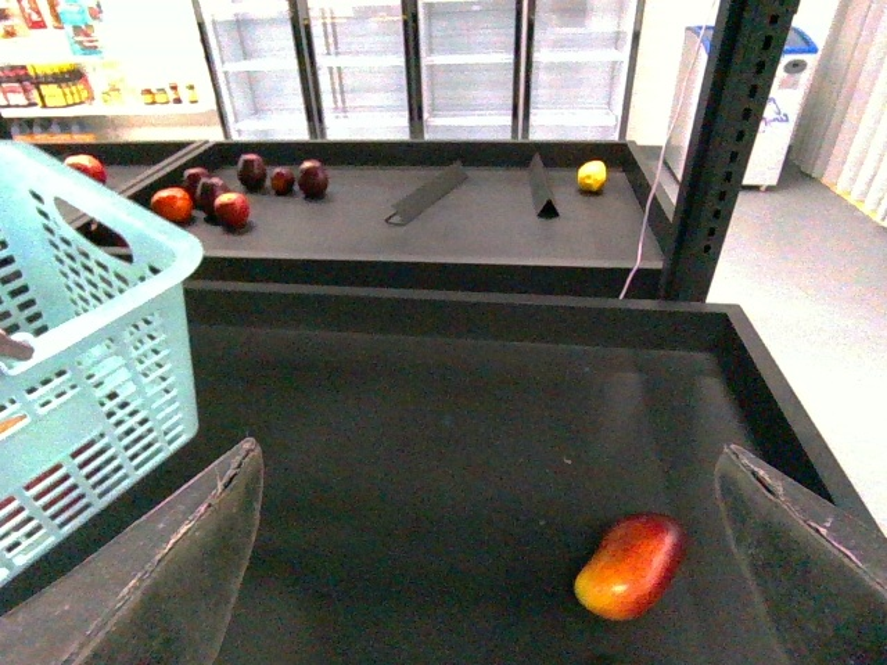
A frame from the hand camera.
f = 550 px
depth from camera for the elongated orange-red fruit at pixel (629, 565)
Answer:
roughly 0.455 m
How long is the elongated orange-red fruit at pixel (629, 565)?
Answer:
roughly 0.112 m
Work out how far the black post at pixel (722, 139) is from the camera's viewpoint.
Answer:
roughly 0.651 m
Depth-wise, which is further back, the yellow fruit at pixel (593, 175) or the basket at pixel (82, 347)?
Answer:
the yellow fruit
